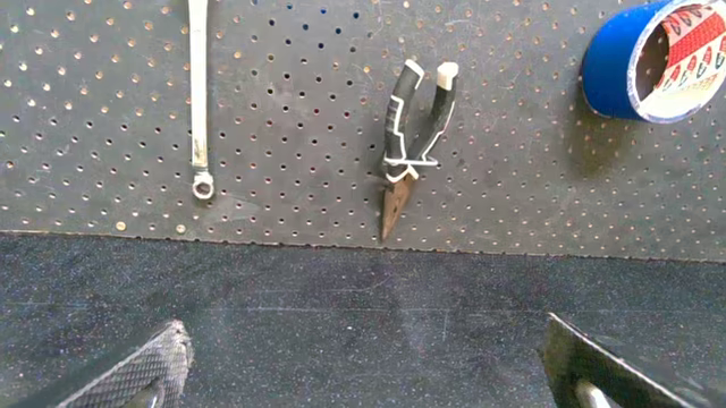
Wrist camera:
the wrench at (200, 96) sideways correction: left: 14.0 cm
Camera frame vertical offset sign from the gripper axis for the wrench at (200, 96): up
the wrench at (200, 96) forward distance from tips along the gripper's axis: 22.5 cm
